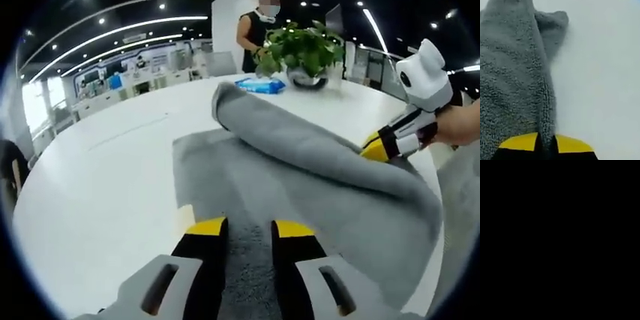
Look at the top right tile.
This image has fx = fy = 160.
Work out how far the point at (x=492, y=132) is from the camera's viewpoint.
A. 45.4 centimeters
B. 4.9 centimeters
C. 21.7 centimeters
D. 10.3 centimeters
D

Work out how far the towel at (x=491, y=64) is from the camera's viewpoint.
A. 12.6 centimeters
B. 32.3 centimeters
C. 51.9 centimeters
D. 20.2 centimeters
A

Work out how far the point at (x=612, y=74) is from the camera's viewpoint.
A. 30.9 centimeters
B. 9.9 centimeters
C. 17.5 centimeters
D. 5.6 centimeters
C

